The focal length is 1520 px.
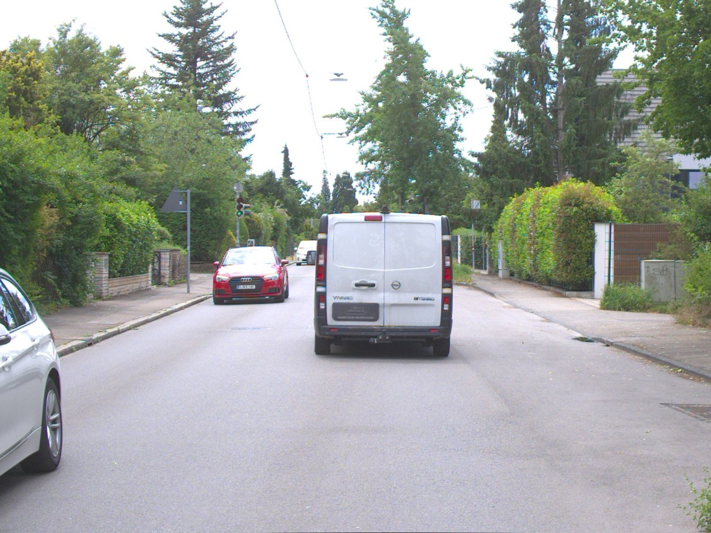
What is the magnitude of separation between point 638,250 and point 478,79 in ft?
87.3

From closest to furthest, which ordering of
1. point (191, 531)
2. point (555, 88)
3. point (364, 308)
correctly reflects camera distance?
point (191, 531), point (364, 308), point (555, 88)

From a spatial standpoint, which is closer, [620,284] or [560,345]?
[560,345]

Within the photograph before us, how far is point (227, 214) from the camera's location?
220 feet

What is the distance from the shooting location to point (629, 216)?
4311 centimetres

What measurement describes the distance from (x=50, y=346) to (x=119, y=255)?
90.6 feet

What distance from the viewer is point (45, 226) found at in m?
27.2

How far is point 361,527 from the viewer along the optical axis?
8159 millimetres

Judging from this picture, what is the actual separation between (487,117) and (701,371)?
41.2 metres

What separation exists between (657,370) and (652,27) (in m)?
5.72

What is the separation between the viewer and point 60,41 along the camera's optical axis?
5422 cm

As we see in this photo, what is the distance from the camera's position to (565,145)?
2477 inches

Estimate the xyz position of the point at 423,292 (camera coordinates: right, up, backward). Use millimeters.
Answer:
(869, -325, -19496)

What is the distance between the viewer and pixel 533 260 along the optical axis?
51660 mm

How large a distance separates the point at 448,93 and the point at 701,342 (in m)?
34.7

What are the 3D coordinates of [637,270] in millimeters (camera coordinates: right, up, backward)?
(7770, -111, -41809)

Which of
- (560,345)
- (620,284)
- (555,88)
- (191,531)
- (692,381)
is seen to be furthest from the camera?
(555,88)

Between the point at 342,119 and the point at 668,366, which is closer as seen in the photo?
the point at 668,366

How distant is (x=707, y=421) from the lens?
13.4 m

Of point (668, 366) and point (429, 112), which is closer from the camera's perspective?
point (668, 366)

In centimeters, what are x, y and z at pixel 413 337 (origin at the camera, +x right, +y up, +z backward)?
(73, -90, -1940)

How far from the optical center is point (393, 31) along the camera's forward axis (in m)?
67.6

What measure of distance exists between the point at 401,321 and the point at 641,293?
1627 centimetres
